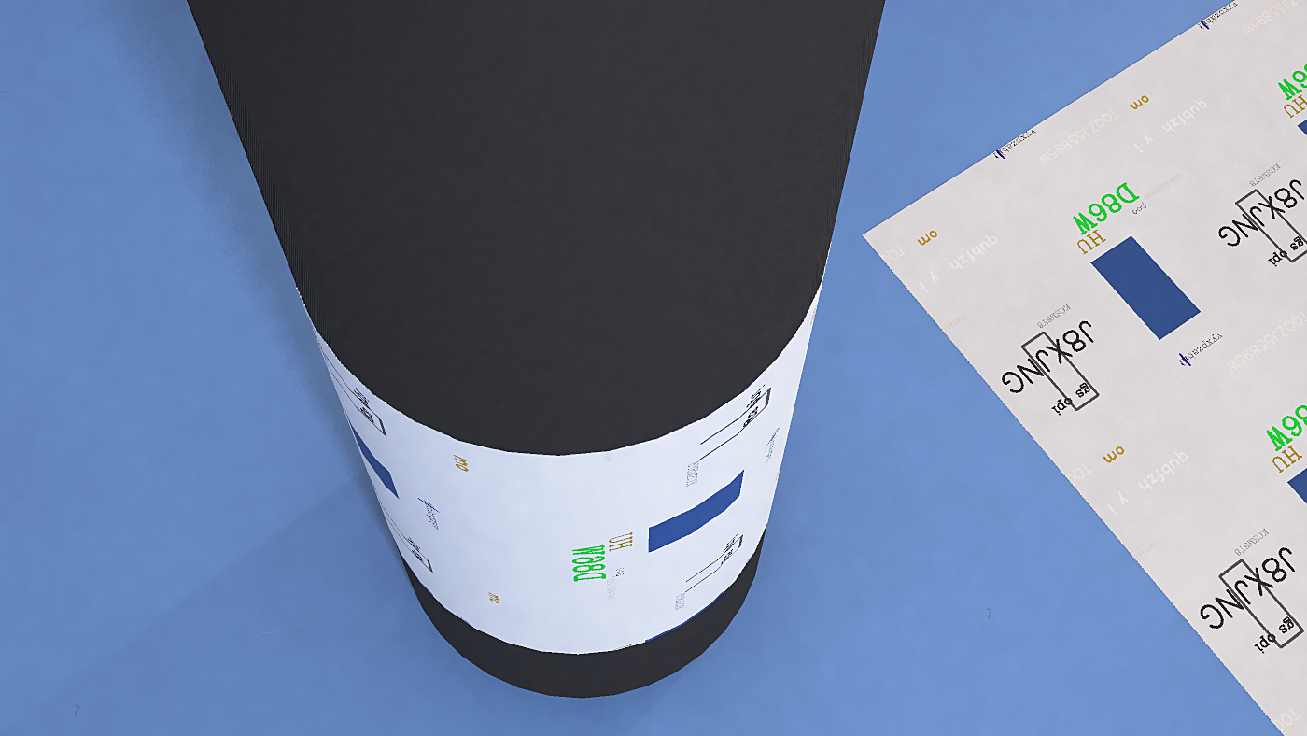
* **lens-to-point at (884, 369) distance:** 0.437 m
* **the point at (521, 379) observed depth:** 0.235 m
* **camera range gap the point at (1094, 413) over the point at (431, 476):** 0.149 m
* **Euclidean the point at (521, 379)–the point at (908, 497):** 0.207 m
